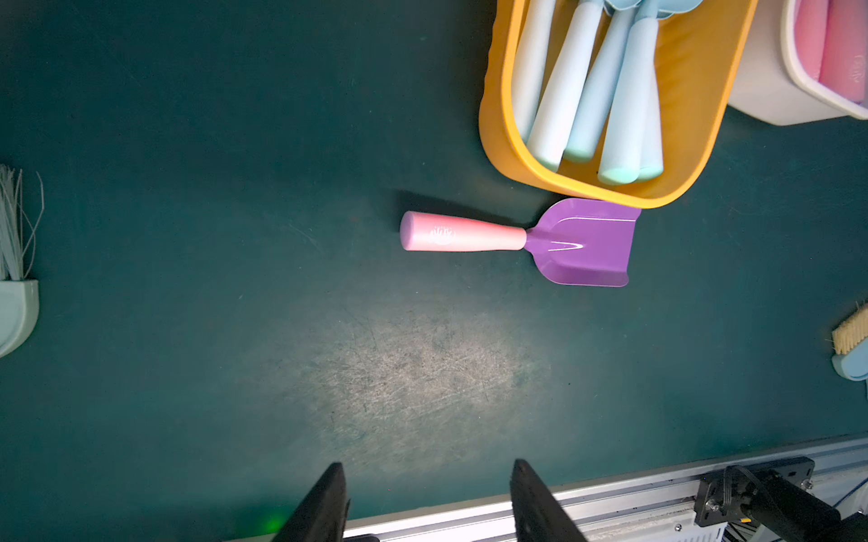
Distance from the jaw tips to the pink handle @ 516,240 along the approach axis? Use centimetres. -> 17.1 centimetres ahead.
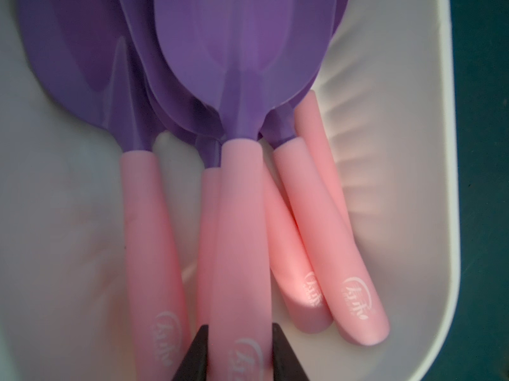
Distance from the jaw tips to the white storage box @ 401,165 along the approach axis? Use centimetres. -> 3.3 centimetres ahead.
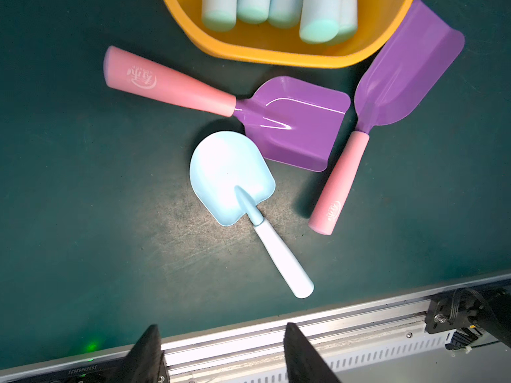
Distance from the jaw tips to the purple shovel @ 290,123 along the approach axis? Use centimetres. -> 15.4 centimetres ahead.
